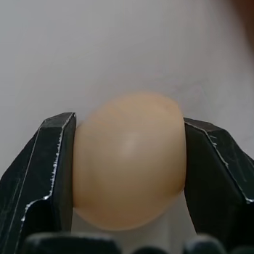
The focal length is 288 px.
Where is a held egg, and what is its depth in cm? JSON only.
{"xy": [128, 160], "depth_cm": 7.7}
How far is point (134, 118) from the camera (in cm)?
8.3
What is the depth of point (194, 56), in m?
0.125
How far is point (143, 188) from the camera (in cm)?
7.8
